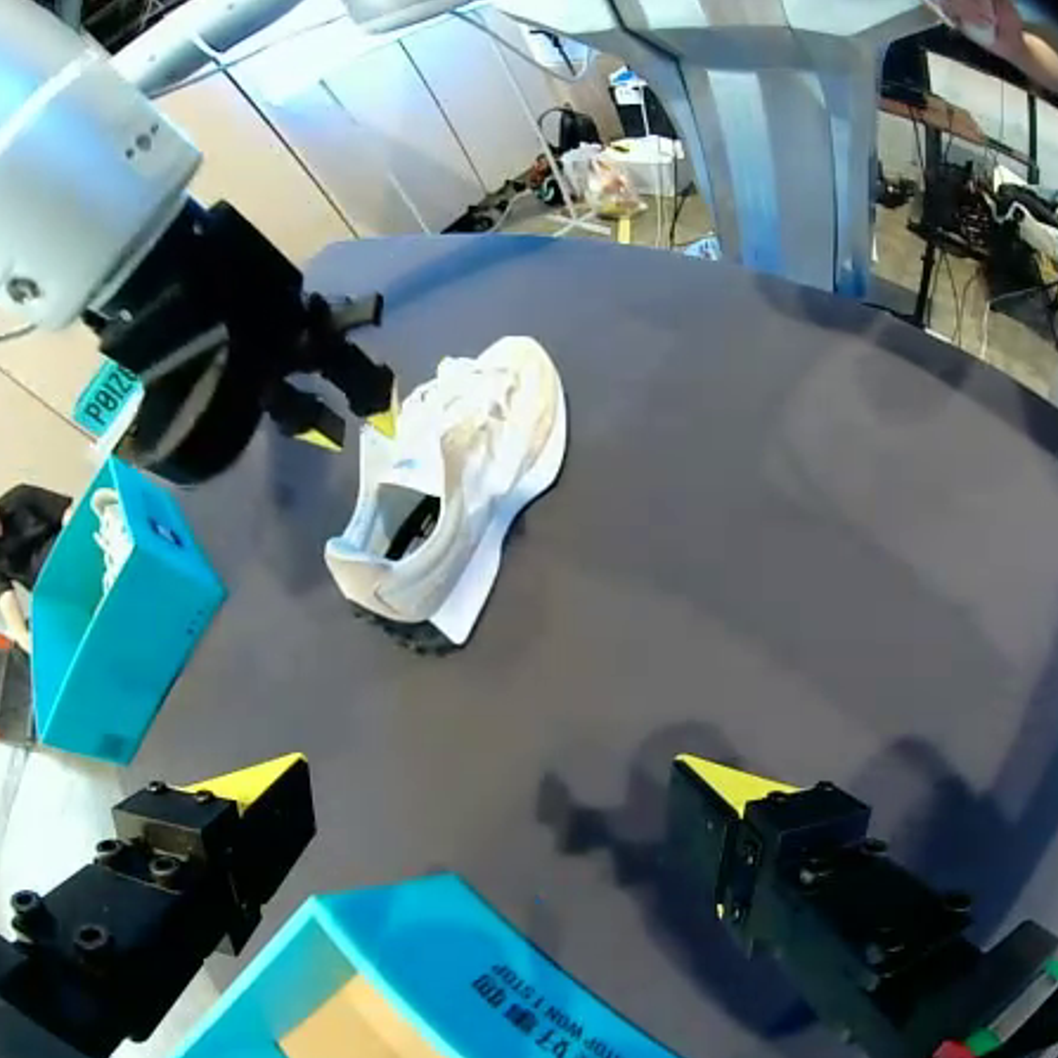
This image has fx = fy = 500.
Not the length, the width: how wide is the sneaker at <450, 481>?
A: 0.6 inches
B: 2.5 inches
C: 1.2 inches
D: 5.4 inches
D: 5.4 inches
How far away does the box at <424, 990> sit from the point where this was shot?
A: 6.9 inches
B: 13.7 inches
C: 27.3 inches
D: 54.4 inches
A: 6.9 inches
